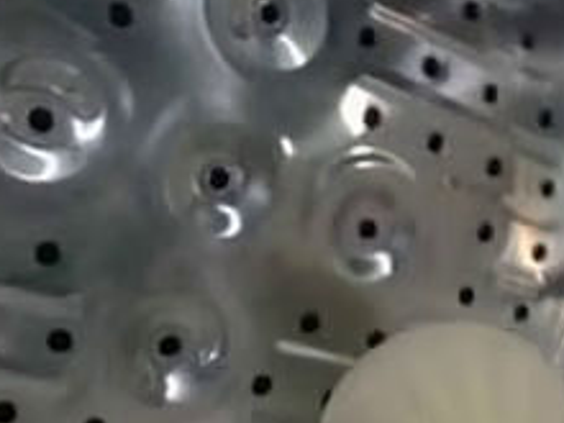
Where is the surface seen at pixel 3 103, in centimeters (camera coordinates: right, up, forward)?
(-7.3, 2.8, 24.4)

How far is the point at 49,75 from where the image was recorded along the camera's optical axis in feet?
0.81

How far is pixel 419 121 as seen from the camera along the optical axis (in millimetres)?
279

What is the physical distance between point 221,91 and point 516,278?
11.8 cm

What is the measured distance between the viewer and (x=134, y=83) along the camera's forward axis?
0.835ft

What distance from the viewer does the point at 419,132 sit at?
279mm

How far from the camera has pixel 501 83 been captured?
0.29m

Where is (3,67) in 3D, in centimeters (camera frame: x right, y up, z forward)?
(-7.3, 3.8, 24.4)

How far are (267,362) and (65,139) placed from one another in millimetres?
89

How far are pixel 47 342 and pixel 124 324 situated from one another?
21mm

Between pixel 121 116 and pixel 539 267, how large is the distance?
0.15 m

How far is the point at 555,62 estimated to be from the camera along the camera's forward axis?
29.1 cm

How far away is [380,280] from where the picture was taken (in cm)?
27.7

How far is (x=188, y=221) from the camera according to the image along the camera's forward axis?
0.26 metres

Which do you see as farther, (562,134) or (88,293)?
(562,134)

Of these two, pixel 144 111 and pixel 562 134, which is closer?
pixel 144 111

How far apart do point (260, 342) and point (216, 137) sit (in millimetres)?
64

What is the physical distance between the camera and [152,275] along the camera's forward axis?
0.845 feet

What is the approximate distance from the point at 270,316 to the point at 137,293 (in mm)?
41

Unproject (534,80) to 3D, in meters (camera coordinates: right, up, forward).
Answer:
(0.088, 0.046, 0.289)

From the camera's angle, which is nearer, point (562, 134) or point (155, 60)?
point (155, 60)
